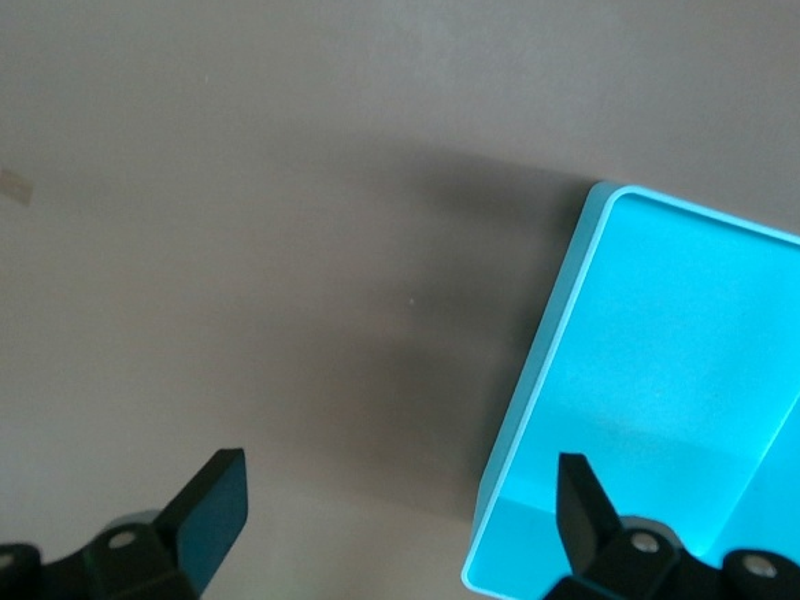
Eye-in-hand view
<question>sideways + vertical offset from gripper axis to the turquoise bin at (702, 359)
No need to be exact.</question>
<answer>Right 22 centimetres, down 4 centimetres</answer>
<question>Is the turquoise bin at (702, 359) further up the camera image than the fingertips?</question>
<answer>Yes</answer>
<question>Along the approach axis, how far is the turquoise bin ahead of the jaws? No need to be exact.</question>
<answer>26 centimetres</answer>
